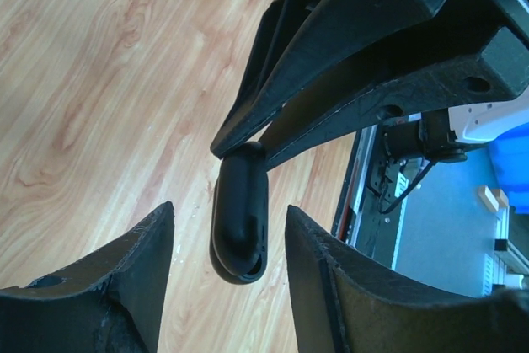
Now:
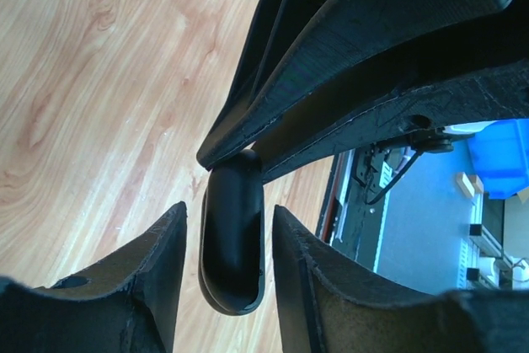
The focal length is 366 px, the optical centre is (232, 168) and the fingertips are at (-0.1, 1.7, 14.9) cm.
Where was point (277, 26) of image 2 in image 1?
[276, 35]
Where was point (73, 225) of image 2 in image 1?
[98, 221]
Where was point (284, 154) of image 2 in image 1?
[284, 142]
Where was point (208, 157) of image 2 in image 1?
[220, 146]
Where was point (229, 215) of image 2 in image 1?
[237, 196]
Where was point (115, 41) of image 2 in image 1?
[139, 57]
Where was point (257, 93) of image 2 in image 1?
[260, 90]
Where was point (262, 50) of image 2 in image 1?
[264, 56]
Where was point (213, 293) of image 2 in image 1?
[222, 259]
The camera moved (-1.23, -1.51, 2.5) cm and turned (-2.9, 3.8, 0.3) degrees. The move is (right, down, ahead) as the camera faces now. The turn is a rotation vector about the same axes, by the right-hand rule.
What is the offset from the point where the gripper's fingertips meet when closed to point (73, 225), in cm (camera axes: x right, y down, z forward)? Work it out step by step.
Match in image 1: (98, 221)
Lens distortion: small
With the camera's turn undone = (98, 221) rotated by (2.9, -3.8, -0.3) degrees = (71, 204)
Shift in y = 204 - 225 = -21 px
Pixels from centre = 204 - 168 = 36 px
Depth = (focal length × move down - pixels from centre × move ahead) / shift = (366 × (-1.51) - 36 × 2.5) / (-21) = (-552.66 - 90) / (-21) = -642.66 / (-21) = 30.6 cm
Right of the camera = (x - centre x) × depth / focal length = (73 - 232) × 30.6 / 366 = -13.3 cm
Down from the camera = (y - centre y) × depth / focal length = (225 - 168) × 30.6 / 366 = 4.8 cm
Offset = (right, down, depth) - fingertips = (-13.3, 4.8, 30.6) - (-0.1, 1.7, 14.9) = (-13.2, 3.1, 15.7) cm
Would closing now pinch that exact spot? no
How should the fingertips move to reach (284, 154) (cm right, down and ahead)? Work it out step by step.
Match in image 1: (284, 142)
Lens distortion: small
With the camera's turn undone = (284, 142) rotated by (2.9, -3.8, -0.3) degrees = (259, 123)
Shift in y = 123 - 154 = -31 px
Pixels from centre = 123 - 168 = -45 px
Depth = (focal length × move down - pixels from centre × move ahead) / shift = (366 × (-1.51) - (-45) × 2.5) / (-31) = (-552.66 - (-112.5)) / (-31) = -440.16 / (-31) = 14.2 cm
Right of the camera = (x - centre x) × depth / focal length = (284 - 232) × 14.2 / 366 = 2.0 cm
Down from the camera = (y - centre y) × depth / focal length = (154 - 168) × 14.2 / 366 = -0.5 cm
Offset = (right, down, depth) - fingertips = (2.0, -0.5, 14.2) - (-0.1, 1.7, 14.9) = (2.1, -2.2, -0.7) cm
Would closing now pinch that exact spot? no
